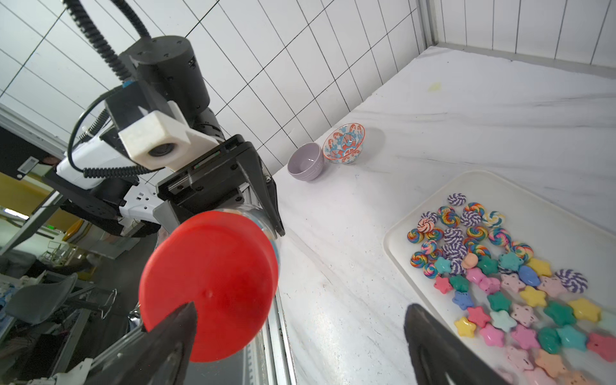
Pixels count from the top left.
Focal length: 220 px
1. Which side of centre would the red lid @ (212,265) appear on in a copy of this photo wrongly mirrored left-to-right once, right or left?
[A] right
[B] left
[A]
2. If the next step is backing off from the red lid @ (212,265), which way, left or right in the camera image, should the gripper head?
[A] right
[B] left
[A]
